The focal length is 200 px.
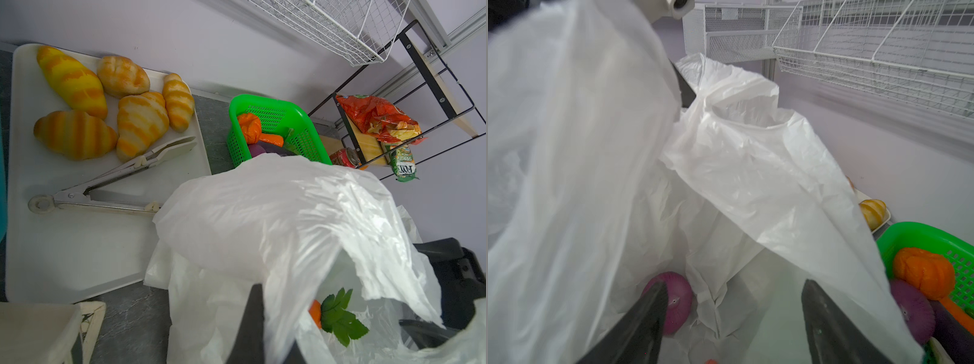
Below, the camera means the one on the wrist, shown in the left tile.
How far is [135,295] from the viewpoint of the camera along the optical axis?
30.6 centimetres

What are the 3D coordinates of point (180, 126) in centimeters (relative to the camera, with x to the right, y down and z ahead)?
(-12.3, -10.5, 42.7)

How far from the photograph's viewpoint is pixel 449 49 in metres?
0.59

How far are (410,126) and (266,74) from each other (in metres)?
0.37

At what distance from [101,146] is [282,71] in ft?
1.52

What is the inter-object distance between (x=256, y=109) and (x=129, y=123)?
26.1 centimetres

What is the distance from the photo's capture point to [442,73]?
0.56 meters

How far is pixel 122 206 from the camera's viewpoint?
1.015ft

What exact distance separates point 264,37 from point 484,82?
660mm

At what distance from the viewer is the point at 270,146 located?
1.641 ft

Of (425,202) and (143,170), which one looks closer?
(143,170)

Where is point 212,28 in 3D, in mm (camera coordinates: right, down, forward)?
(-60, -288, 415)

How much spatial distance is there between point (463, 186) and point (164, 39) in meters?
0.90

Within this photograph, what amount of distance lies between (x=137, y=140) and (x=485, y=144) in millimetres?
906

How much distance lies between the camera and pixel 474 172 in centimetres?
55.6

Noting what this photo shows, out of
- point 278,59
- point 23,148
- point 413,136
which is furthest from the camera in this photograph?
point 278,59

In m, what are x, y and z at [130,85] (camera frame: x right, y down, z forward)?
(-0.197, -0.161, 0.383)

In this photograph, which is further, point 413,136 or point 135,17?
point 413,136

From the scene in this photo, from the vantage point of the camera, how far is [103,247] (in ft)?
1.00

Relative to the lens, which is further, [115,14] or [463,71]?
[463,71]

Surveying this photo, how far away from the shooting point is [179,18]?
0.39 meters

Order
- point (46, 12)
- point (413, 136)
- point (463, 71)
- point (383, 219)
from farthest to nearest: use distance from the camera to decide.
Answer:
point (463, 71)
point (413, 136)
point (46, 12)
point (383, 219)

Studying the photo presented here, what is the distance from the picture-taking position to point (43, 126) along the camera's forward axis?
0.30 m
